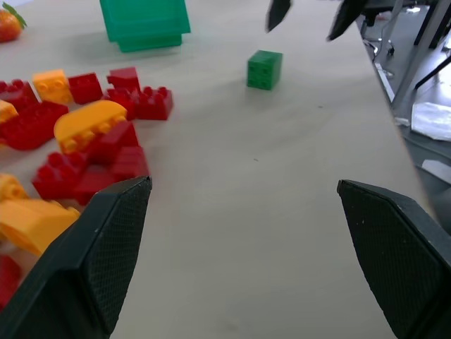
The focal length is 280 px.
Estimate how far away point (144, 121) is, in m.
0.281
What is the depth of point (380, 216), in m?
0.076
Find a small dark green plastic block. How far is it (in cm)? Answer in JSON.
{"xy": [265, 63], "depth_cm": 30.4}
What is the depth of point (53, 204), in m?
0.168
